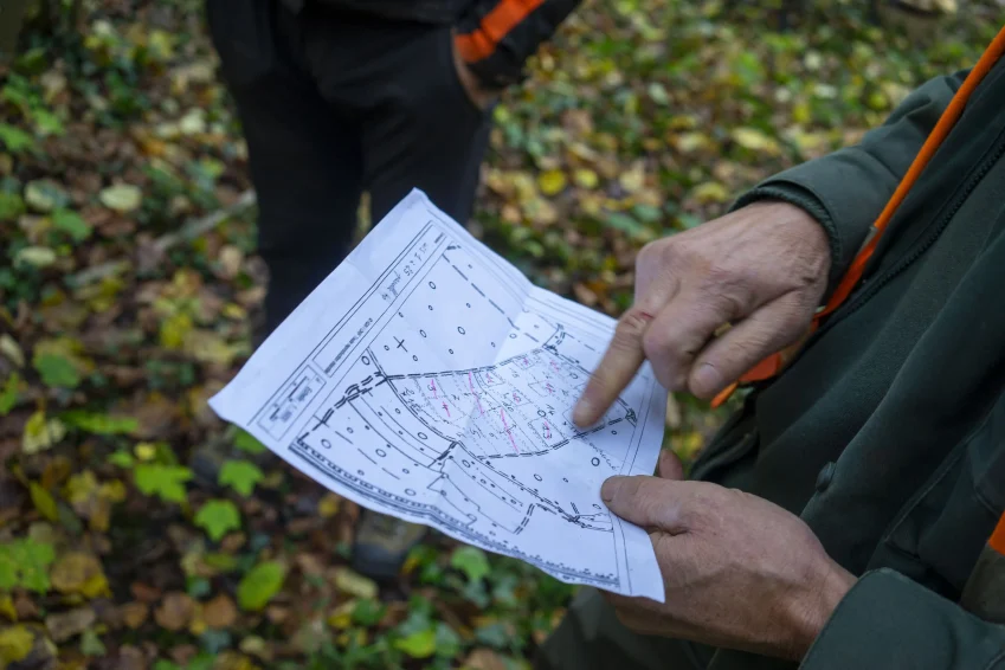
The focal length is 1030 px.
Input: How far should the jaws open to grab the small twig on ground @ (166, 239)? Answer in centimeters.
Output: 2.3 centimeters
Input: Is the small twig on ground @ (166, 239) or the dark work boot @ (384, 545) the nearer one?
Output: the dark work boot
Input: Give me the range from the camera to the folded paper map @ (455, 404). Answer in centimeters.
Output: 67.1 centimeters
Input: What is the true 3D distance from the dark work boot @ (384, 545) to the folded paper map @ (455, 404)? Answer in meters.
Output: 0.642 meters
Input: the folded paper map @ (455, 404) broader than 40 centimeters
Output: no
